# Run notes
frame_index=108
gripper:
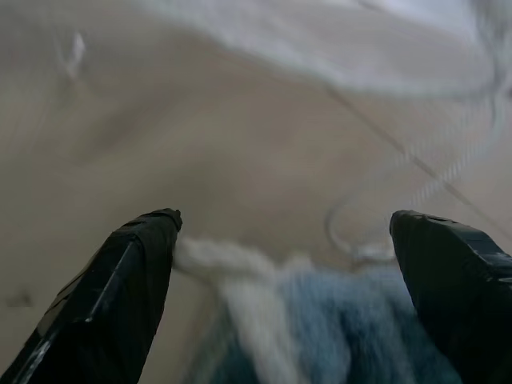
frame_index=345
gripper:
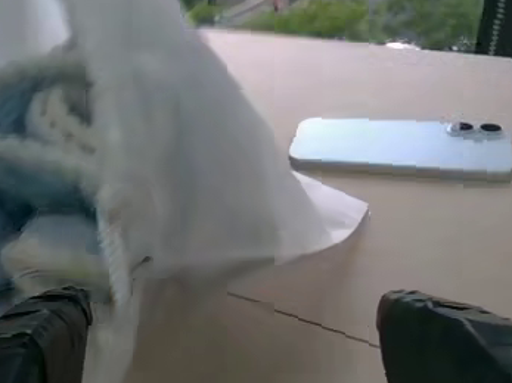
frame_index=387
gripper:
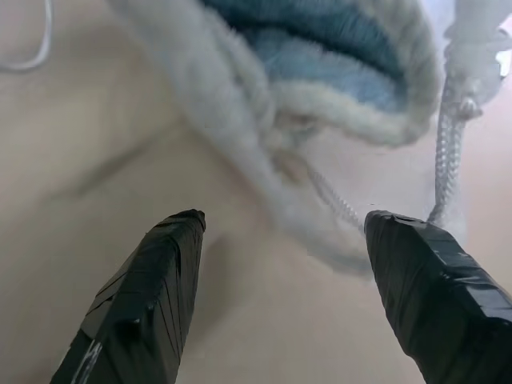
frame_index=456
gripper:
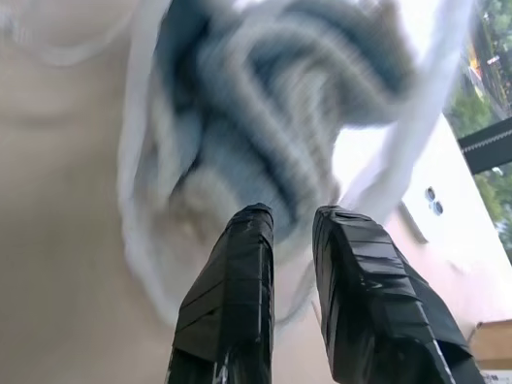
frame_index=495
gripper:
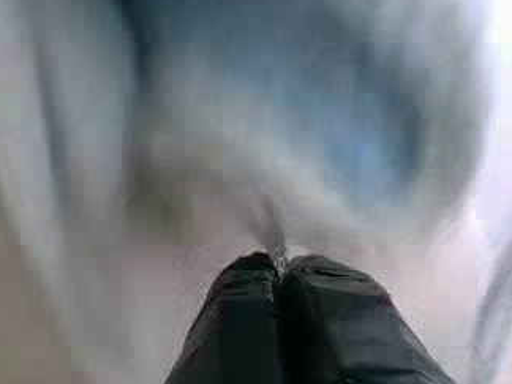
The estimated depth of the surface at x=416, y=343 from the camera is 6.8 cm.
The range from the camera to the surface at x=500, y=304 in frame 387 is 5.6 cm.
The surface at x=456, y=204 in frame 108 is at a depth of 19.6 cm.
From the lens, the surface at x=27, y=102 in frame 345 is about 18.3 cm away.
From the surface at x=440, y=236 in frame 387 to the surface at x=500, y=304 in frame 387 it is 1.9 cm.
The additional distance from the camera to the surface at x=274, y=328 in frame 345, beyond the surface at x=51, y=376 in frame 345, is 20.6 cm.
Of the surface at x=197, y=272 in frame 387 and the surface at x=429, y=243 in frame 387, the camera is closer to the surface at x=429, y=243 in frame 387.
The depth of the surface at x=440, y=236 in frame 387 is 7.2 cm.
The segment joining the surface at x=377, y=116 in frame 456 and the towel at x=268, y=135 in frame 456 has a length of 5.0 cm.
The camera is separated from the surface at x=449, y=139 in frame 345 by 43.9 cm.
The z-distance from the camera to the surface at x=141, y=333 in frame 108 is 6.8 cm.
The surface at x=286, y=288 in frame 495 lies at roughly 8.1 cm from the camera.
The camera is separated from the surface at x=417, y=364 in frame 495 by 6.4 cm.
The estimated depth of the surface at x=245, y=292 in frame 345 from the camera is 29.7 cm.
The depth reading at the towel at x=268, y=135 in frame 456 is 12.4 cm.
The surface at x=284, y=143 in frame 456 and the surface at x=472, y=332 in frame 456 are 28.6 cm apart.
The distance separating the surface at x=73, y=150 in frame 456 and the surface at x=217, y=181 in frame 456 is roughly 5.3 cm.
